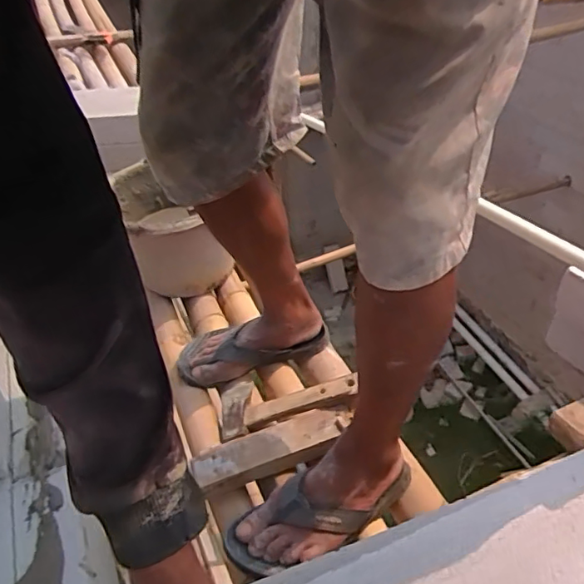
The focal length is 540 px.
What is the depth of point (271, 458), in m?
0.733
